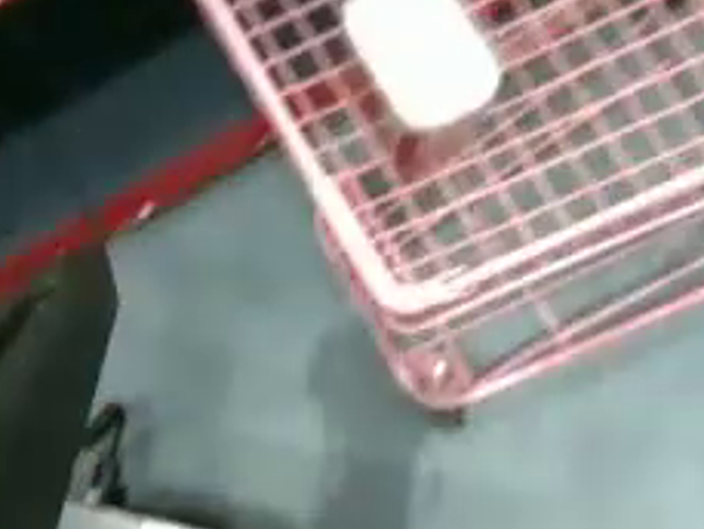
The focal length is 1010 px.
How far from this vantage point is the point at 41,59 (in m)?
1.190

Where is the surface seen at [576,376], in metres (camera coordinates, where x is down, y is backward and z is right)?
(0.130, -1.149, 0.256)

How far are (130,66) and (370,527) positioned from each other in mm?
594

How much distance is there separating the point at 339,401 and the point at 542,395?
0.235m

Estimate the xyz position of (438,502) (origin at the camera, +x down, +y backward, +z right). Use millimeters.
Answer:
(274, -1142, 96)

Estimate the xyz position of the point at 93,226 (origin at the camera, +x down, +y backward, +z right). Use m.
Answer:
(-0.041, -1.163, -0.292)

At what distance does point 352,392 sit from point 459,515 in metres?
0.188

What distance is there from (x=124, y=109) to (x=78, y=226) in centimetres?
14.3

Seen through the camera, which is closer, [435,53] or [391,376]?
[435,53]

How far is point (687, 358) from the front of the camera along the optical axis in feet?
3.740

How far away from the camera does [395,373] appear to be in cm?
117.3

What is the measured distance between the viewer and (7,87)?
1.191 meters

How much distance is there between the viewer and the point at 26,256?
3.806 ft

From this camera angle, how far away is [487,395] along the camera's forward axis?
1.151 meters

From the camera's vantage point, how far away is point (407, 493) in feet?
3.766

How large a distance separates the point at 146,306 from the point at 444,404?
382 mm

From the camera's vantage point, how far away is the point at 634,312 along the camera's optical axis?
1153mm

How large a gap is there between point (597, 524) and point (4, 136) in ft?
2.645

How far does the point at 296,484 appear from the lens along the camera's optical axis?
1164 mm
